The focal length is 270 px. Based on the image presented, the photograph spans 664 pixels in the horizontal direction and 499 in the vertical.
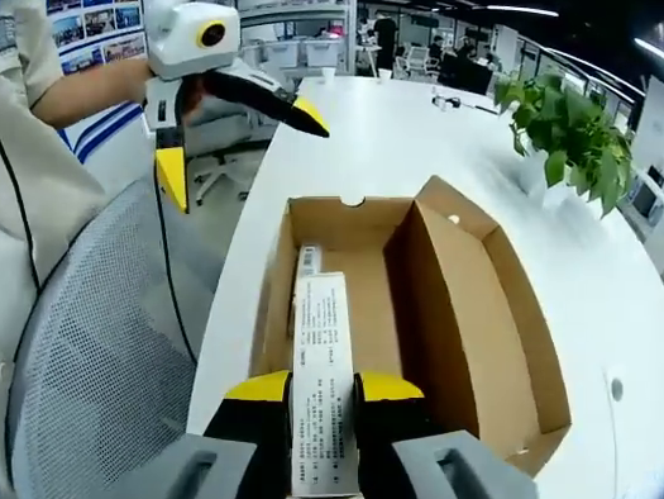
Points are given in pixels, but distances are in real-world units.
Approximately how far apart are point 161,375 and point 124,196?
0.206 m

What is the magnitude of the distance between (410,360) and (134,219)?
340 mm

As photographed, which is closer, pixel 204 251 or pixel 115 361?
pixel 115 361

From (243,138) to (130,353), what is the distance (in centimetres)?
157.1

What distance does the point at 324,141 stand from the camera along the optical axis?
0.622 m

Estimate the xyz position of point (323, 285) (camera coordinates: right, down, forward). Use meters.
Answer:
(-0.005, 0.020, 0.146)

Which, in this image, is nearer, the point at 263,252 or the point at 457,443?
the point at 457,443

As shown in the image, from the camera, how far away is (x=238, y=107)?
1636 millimetres

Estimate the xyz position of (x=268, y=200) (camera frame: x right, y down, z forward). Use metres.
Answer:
(-0.110, -0.085, 0.451)

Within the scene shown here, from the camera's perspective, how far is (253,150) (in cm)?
223.7

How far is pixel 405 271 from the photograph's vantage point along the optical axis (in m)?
0.321

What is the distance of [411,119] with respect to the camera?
767 mm

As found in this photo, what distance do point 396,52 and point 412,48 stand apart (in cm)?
49.5

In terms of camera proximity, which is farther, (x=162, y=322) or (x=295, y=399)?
(x=162, y=322)

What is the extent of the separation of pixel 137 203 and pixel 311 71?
2056 millimetres

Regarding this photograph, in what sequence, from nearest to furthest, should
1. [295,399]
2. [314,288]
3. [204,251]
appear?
[295,399] → [314,288] → [204,251]

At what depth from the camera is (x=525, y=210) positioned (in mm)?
452

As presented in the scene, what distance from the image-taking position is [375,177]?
0.503 m

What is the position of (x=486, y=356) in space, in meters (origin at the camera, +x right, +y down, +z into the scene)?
(0.134, 0.091, 0.190)

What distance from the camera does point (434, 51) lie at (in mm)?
4149

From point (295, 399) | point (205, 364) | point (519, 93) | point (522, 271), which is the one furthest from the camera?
point (519, 93)

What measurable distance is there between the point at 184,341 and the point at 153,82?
0.938 feet

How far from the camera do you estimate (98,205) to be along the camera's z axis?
0.201 meters
